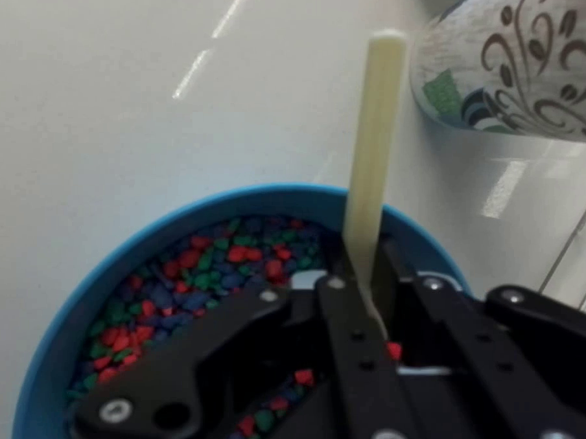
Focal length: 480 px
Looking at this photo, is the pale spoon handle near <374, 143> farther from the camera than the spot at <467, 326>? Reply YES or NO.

YES.

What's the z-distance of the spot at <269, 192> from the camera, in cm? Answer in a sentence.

The spot at <269, 192> appears at a camera distance of 15.8 centimetres.

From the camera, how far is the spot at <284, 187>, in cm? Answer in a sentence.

The estimated depth of the spot at <284, 187> from the camera is 15.8 centimetres.

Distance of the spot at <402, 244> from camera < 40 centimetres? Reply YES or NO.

YES.

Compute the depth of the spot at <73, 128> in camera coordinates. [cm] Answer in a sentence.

Seen from the camera, the spot at <73, 128> lies at a depth of 19.2 centimetres.

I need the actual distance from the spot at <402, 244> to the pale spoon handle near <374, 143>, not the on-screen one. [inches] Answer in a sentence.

A straight line from the spot at <402, 244> to the pale spoon handle near <374, 143> would be 2.2 inches long.

